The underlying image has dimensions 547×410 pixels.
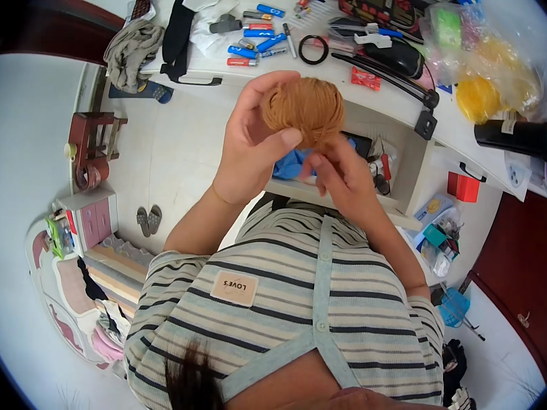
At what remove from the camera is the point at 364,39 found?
212 mm

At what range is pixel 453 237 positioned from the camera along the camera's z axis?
37.30 inches

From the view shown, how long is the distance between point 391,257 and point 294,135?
229 millimetres

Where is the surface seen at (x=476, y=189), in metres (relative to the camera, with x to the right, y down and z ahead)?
(1.438, -0.100, 0.956)

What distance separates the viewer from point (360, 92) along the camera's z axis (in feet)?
0.88

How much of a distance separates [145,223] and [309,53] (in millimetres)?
1717

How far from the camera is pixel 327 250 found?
223 millimetres

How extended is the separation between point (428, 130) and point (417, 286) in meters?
0.27

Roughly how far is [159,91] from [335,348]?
1.58 meters

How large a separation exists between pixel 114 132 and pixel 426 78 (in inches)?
68.96

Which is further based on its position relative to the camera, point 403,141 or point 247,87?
point 403,141

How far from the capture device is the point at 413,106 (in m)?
0.26

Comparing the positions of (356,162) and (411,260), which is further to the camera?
(411,260)

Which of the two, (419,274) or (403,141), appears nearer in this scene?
(419,274)

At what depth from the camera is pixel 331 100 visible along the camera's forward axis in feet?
0.44

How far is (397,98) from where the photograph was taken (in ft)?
0.87

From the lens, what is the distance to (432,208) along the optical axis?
47.27 inches

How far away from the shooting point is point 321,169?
220 millimetres

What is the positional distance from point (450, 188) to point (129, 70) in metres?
1.86

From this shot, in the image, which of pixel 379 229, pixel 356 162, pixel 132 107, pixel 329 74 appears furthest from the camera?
pixel 132 107

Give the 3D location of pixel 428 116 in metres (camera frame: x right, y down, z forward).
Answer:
(0.256, -0.147, 0.254)

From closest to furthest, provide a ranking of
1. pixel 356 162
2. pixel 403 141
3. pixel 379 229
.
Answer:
pixel 356 162 → pixel 379 229 → pixel 403 141

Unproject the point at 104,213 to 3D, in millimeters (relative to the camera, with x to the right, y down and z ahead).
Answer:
(-1465, 84, 1374)
